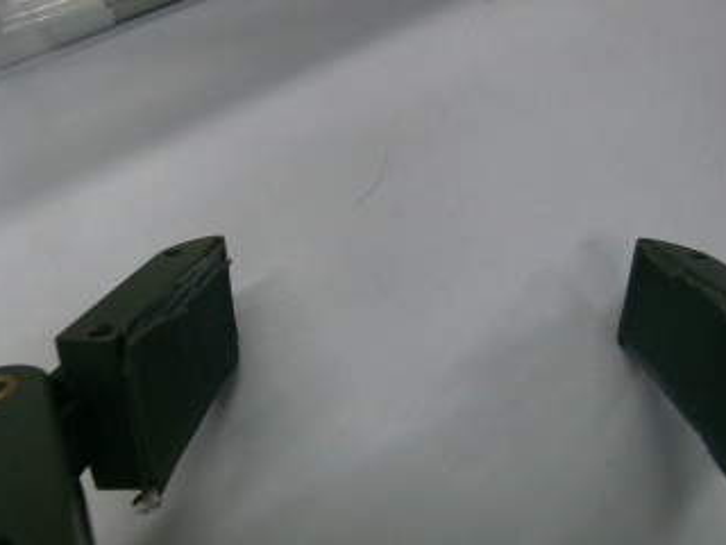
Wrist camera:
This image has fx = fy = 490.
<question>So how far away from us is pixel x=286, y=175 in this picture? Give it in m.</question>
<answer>I'd say 0.122 m.</answer>
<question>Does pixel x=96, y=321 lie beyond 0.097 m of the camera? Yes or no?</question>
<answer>No.</answer>
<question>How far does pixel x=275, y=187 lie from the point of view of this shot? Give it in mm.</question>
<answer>Estimated at 120 mm.</answer>
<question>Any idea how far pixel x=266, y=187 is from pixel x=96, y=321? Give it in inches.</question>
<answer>It comes to 2.5 in.</answer>
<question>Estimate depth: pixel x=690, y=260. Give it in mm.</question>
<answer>It's 78 mm away.</answer>
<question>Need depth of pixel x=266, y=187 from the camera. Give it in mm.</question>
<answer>Somewhere near 121 mm.</answer>
